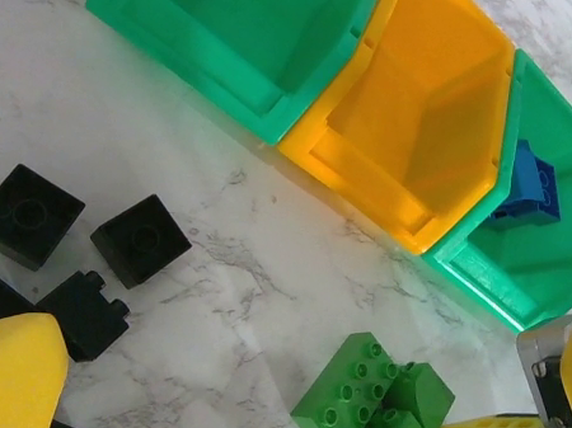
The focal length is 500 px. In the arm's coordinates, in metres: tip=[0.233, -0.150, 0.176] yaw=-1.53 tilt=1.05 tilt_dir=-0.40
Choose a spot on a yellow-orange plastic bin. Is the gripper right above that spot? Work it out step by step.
Yellow-orange plastic bin: pixel (411, 114)
Going straight down, the gripper lands at: (90, 366)
Offset right in the picture ≈ 0.212 m
Offset up in the picture ≈ 0.201 m
Picture right, in the arm's axes = (cos(yaw), sin(yaw)) = (cos(-1.53), sin(-1.53)) = (0.041, -0.999)
Picture up, in the arm's axes = (-sin(yaw), cos(yaw)) = (0.999, 0.041)
Move = offset right × picture right + offset up × picture up = 0.212 × (0.041, -0.999) + 0.201 × (0.999, 0.041) = (0.209, -0.204) m
Target = tip + move = (0.233, -0.150) + (0.209, -0.204) = (0.442, -0.354) m
Length of the move = √(0.209² + (-0.204)²) = 0.292 m
Lined up (within 0.02 m)? 0.292 ≥ 0.02, so no
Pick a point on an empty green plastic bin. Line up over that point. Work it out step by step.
Empty green plastic bin: pixel (195, 78)
Going straight down, the gripper lands at: (90, 366)
Offset right in the picture ≈ 0.021 m
Offset up in the picture ≈ 0.144 m
Picture right, in the arm's axes = (cos(yaw), sin(yaw)) = (cos(-1.53), sin(-1.53)) = (0.041, -0.999)
Picture up, in the arm's axes = (-sin(yaw), cos(yaw)) = (0.999, 0.041)
Move = offset right × picture right + offset up × picture up = 0.021 × (0.041, -0.999) + 0.144 × (0.999, 0.041) = (0.145, -0.015) m
Target = tip + move = (0.233, -0.150) + (0.145, -0.015) = (0.378, -0.165) m
Length of the move = √(0.145² + (-0.015)²) = 0.146 m
Lined up before moving (within 0.02 m)? 0.146 ≥ 0.02, so no
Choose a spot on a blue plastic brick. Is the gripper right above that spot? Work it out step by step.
Blue plastic brick: pixel (528, 192)
Going straight down, the gripper lands at: (90, 366)
Offset right in the picture ≈ 0.257 m
Offset up in the picture ≈ 0.124 m
Picture right, in the arm's axes = (cos(yaw), sin(yaw)) = (cos(-1.53), sin(-1.53)) = (0.041, -0.999)
Picture up, in the arm's axes = (-sin(yaw), cos(yaw)) = (0.999, 0.041)
Move = offset right × picture right + offset up × picture up = 0.257 × (0.041, -0.999) + 0.124 × (0.999, 0.041) = (0.134, -0.252) m
Target = tip + move = (0.233, -0.150) + (0.134, -0.252) = (0.367, -0.402) m
Length of the move = √(0.134² + (-0.252)²) = 0.285 m
Lined up (within 0.02 m)? 0.285 ≥ 0.02, so no
